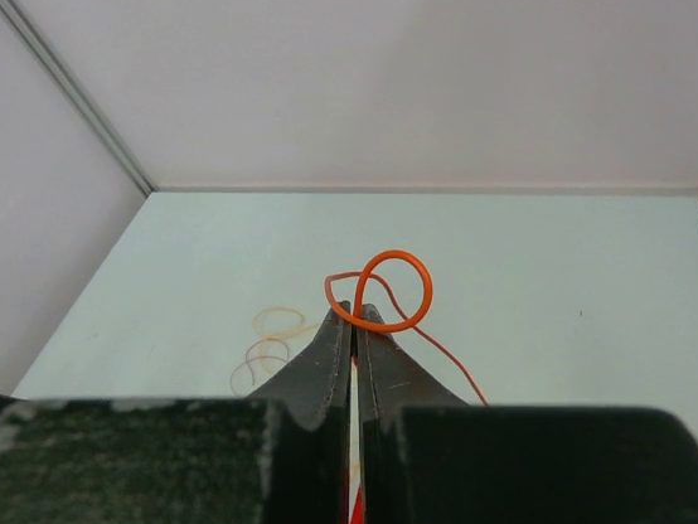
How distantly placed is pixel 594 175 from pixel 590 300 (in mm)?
234

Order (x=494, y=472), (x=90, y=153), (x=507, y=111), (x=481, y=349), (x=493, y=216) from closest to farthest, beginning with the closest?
(x=494, y=472)
(x=481, y=349)
(x=507, y=111)
(x=493, y=216)
(x=90, y=153)

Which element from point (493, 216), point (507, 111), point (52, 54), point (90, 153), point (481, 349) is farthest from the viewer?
point (90, 153)

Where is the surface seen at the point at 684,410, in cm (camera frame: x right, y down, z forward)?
(40.5, 17.9, 58.1)

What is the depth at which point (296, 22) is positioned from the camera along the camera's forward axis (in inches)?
29.25

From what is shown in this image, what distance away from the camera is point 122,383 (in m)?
0.826

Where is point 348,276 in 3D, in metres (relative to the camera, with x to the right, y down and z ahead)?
(-0.001, 0.024, 0.831)

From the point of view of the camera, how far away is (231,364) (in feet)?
2.604

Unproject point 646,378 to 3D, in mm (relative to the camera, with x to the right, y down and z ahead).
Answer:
(379, 148, 615)

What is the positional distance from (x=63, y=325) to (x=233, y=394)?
0.426m

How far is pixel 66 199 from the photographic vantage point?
1.003 m

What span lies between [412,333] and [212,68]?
566mm

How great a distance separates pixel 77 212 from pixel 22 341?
0.908 feet

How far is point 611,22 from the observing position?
0.621 meters

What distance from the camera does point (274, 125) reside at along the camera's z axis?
92.0 cm

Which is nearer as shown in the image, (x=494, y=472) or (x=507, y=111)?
(x=494, y=472)

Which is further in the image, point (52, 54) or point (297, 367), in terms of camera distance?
point (52, 54)

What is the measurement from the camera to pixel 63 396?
0.842 m

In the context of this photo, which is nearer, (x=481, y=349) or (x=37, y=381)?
(x=481, y=349)

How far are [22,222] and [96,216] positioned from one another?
164 millimetres

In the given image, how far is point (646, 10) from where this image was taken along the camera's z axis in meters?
0.600

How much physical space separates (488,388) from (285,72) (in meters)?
0.590

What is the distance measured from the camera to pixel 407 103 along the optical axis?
0.801m
